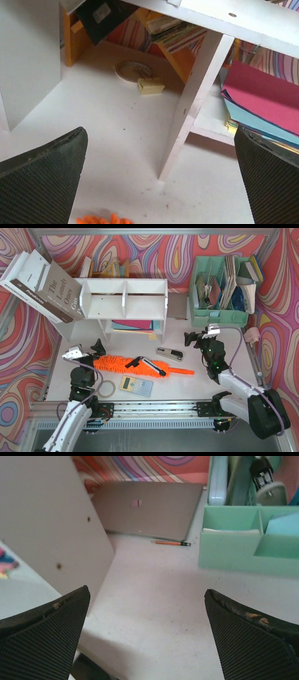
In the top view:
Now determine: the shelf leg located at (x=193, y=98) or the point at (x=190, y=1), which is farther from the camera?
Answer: The shelf leg located at (x=193, y=98).
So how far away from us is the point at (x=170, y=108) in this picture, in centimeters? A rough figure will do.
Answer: 49 centimeters.
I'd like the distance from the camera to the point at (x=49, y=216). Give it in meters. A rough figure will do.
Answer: 0.11 meters.
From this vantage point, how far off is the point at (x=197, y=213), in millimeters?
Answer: 332 millimeters.
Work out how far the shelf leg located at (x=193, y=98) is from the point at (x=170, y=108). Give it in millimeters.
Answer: 220 millimeters.
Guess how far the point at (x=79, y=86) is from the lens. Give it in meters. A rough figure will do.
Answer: 0.48 meters.
